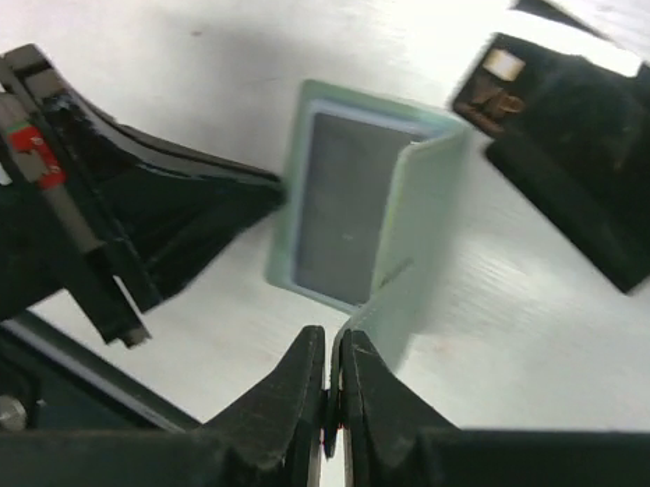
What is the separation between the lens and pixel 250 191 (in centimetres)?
25.3

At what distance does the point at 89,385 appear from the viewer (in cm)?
37.5

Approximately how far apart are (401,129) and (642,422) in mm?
165

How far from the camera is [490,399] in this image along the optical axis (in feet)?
0.83

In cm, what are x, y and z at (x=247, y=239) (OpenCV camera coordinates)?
(-4.1, -0.2, 29.2)

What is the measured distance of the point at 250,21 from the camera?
0.26 meters

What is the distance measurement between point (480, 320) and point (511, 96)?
0.10m

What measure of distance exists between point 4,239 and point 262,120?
0.429 ft

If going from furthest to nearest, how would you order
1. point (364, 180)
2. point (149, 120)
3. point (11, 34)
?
point (11, 34) > point (149, 120) > point (364, 180)

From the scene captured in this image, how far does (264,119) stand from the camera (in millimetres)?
272

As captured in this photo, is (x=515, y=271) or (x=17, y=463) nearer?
(x=17, y=463)

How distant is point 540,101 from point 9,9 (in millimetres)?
298

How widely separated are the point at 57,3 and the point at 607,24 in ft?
0.91

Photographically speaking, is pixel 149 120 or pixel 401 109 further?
pixel 149 120

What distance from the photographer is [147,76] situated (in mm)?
295

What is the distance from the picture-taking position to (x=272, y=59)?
26.3cm

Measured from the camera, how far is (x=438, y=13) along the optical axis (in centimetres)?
22.8

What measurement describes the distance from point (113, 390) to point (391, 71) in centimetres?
27.1

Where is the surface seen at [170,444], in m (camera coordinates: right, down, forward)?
(-0.009, 0.012, 0.033)

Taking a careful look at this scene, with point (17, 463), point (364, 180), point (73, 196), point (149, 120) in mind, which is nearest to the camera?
point (17, 463)

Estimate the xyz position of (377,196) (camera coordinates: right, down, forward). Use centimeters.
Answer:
(2.4, -2.2, 25.6)

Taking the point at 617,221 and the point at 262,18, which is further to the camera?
the point at 262,18

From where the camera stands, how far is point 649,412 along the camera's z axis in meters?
0.23
